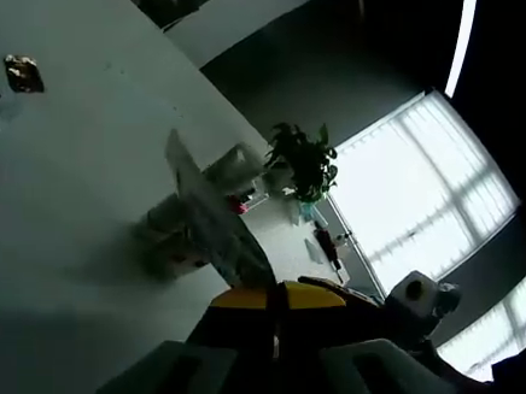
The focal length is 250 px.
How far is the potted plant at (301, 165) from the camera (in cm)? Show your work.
Actual size ≈ 30.8 cm
Endpoints: (299, 201), (303, 133)
Size in the image = sqrt((303 - 299)^2 + (201 - 133)^2) = 68 px
Depth = focal length * actual size / size in the image = 250 * 30.8 / 68 = 113.2 cm
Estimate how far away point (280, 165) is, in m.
1.121
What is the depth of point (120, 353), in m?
0.160
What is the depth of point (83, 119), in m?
0.294
